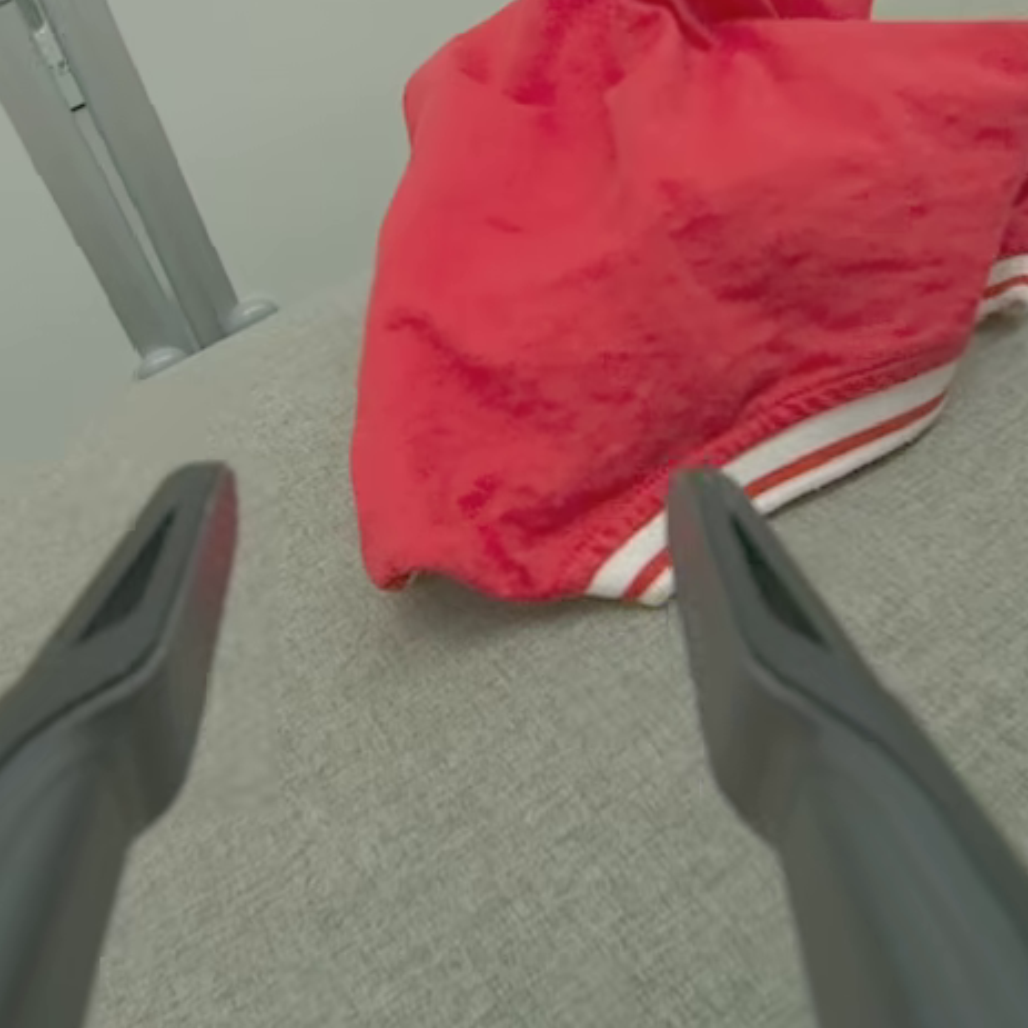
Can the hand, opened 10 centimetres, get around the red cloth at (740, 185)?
no
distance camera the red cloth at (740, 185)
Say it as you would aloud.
twenty-three centimetres
